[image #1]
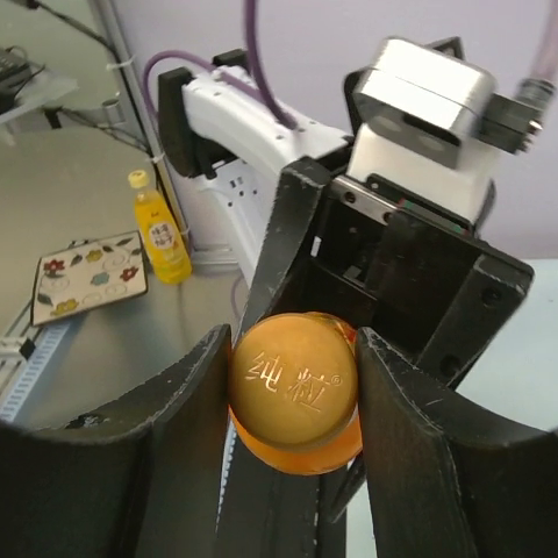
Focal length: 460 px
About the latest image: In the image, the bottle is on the left.
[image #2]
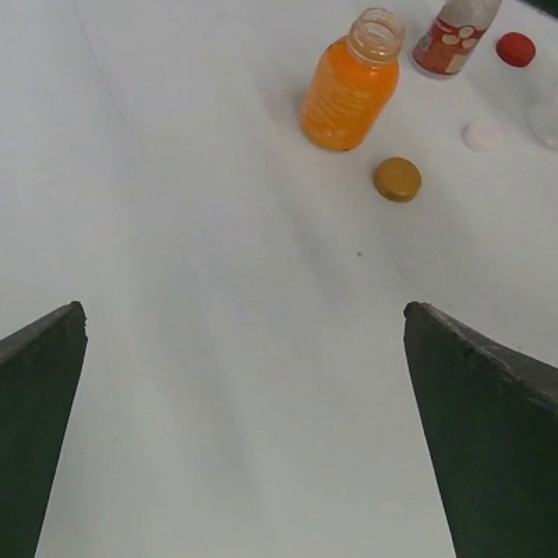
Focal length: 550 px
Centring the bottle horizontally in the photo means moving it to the left.
